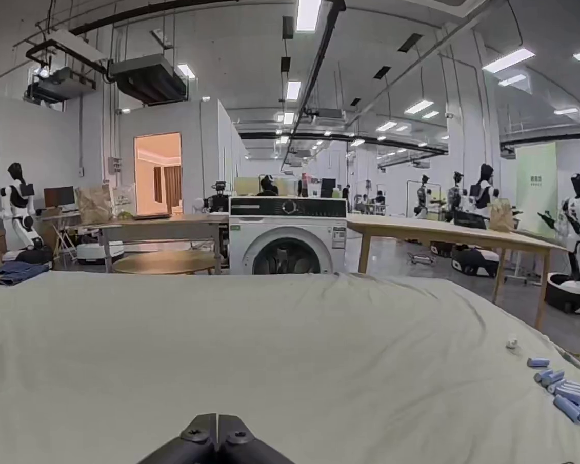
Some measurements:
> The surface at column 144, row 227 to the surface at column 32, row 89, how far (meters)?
That's roughly 5.48 metres.
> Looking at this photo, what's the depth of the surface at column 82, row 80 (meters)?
I'd say 4.44 metres.
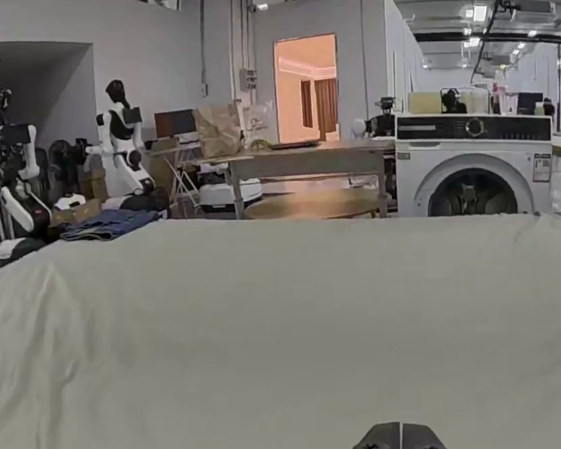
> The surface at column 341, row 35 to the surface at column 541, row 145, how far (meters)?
That's roughly 5.63 metres.
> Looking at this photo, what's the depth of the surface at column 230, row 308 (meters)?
I'd say 0.58 metres.
